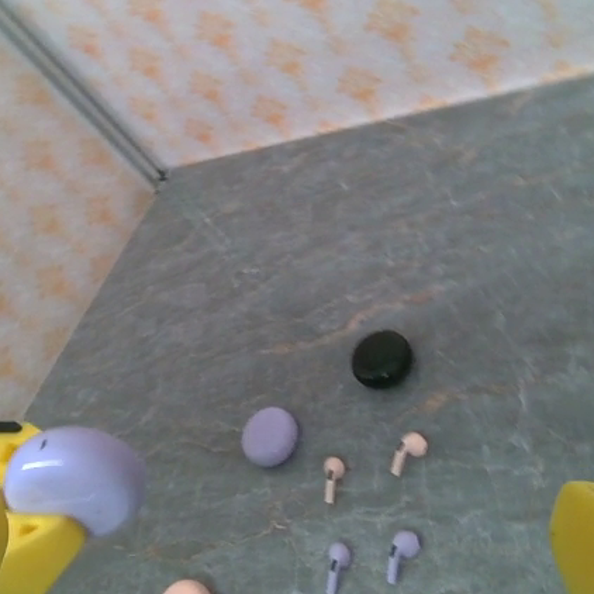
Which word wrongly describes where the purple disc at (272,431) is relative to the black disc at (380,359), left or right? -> right
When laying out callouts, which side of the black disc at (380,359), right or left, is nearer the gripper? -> left
